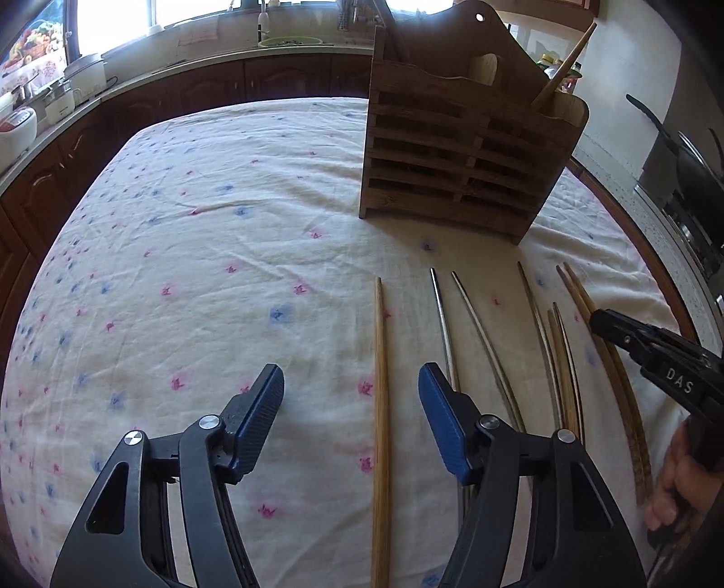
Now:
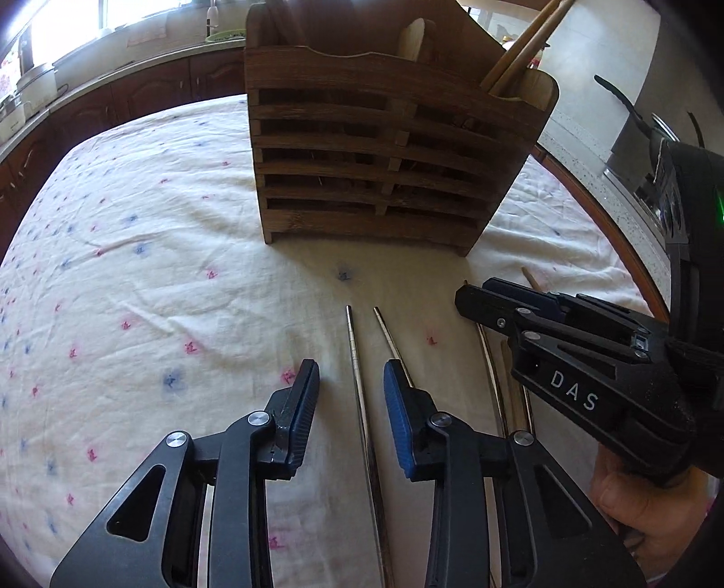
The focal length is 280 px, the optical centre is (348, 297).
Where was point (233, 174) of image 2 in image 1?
[322, 162]
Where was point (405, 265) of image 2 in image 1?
[472, 245]
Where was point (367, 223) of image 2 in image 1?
[445, 208]
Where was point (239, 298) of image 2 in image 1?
[342, 255]
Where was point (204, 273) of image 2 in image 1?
[308, 234]
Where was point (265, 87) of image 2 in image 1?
[384, 91]
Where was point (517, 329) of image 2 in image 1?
moved
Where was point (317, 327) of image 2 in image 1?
[409, 281]
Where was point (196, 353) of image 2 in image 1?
[305, 294]
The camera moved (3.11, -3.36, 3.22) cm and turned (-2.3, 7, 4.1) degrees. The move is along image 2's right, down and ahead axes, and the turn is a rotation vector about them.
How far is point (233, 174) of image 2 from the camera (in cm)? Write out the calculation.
Match in image 1: (322, 162)
Lens distortion: too large to triangulate
Depth by eye ≈ 20.1 cm
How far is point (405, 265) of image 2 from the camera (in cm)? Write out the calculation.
Match in image 1: (472, 245)
Lens distortion: too large to triangulate
Depth by eye ≈ 17.1 cm
